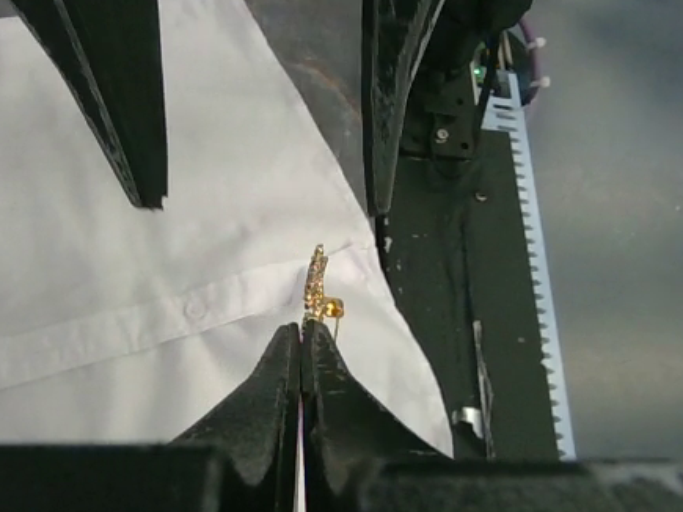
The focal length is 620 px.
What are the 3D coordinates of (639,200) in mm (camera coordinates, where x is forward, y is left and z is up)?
(522, -247, 46)

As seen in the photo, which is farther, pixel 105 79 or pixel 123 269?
pixel 123 269

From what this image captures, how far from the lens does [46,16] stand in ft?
0.363

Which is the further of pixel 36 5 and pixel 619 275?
pixel 619 275

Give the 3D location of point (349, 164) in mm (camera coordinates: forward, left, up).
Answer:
(450, -5, 67)

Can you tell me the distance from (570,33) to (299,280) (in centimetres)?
36.8

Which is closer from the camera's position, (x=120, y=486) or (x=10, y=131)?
(x=120, y=486)

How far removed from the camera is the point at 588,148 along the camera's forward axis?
1.725ft

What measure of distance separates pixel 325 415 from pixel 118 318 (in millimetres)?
300

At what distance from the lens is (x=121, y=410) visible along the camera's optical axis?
13.49 inches

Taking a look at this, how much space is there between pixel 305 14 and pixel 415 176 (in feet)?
0.522

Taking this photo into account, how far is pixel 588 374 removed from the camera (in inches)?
17.58

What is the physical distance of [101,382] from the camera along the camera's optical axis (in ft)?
1.129

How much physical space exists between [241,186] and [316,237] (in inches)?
2.44

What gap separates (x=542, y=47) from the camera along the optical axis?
1.813ft

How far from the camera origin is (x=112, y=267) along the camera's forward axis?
14.50 inches

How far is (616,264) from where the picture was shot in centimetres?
49.0
